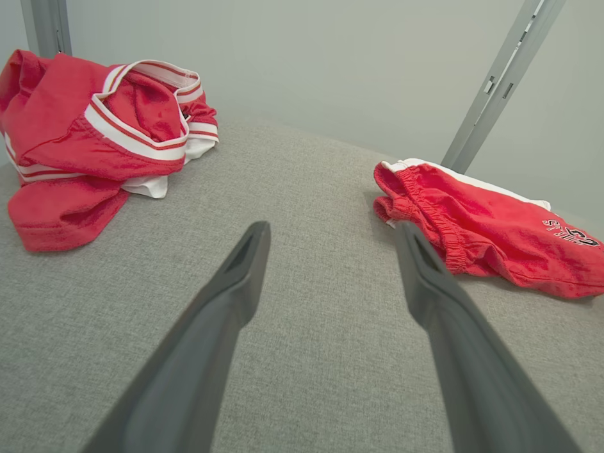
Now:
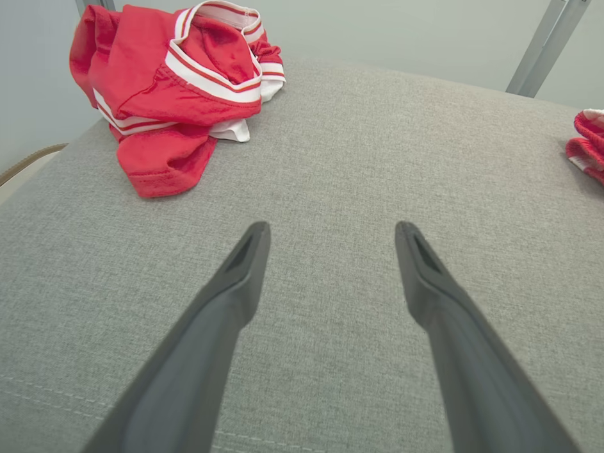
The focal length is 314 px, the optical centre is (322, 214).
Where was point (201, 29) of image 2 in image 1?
[135, 85]
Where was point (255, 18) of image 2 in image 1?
[195, 80]
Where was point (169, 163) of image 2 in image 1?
[63, 217]
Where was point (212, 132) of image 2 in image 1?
[126, 186]
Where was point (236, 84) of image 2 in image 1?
[158, 142]
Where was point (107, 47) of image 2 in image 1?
[30, 91]
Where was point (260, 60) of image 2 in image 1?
[191, 120]
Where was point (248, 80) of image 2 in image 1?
[172, 139]
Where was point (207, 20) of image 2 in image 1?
[141, 78]
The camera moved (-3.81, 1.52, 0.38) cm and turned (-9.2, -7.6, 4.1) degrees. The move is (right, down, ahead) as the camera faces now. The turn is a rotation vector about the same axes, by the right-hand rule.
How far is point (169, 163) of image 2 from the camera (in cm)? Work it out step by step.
Match in image 1: (63, 217)
Lens distortion: too large to triangulate
Estimated depth ≈ 22.6 cm
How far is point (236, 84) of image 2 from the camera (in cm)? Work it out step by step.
Match in image 1: (158, 142)
Lens distortion: small
Corrected for the turn = (158, 142) rotated by (9.2, 7.6, -4.1) degrees = (195, 103)
Disparity in x = 195 − 236 = -41 px
Pixels from centre = 195 − 322 = -127 px
Depth = (focal length × move right − pixels from centre × move ahead) / disparity = (314 × (-3.81) − (-127) × 0.38) / (-41) = (-1196.34 − (-48.26)) / (-41) = -1148.08 / (-41) = 28.0 cm
